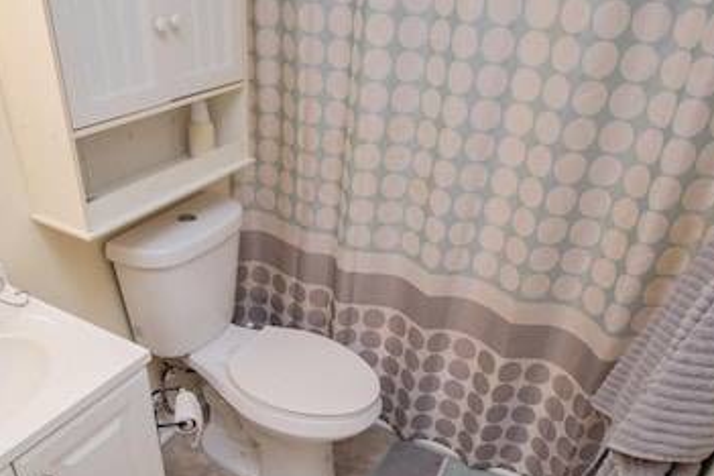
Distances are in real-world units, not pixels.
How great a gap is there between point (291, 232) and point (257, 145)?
0.29m

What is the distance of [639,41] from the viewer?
1.32m

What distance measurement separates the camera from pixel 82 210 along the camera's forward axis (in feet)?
4.02

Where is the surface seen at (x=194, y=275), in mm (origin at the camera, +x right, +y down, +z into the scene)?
(-445, 107, 1553)

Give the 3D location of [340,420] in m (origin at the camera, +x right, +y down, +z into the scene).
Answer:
(-0.05, 0.50, 1.52)

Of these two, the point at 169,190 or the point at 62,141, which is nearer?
the point at 62,141

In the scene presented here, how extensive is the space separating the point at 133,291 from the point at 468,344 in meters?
0.98

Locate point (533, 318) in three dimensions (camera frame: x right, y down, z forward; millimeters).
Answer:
(487, 230, 1629)

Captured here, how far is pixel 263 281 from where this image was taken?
2.00m

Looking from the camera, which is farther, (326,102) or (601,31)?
(326,102)

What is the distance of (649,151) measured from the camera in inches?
53.9

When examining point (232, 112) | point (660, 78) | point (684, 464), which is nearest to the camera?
point (684, 464)

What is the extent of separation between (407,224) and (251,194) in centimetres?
53

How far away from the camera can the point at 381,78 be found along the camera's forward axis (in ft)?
5.15

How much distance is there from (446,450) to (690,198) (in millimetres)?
1091

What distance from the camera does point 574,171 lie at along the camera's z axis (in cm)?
145

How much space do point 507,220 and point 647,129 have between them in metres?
0.38

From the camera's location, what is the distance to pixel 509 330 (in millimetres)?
1656

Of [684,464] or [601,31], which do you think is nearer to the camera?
[684,464]

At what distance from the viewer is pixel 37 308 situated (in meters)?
1.22

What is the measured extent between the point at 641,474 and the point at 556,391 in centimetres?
60

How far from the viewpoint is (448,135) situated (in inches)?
61.4

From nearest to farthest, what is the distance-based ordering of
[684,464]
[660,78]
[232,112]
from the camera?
1. [684,464]
2. [660,78]
3. [232,112]
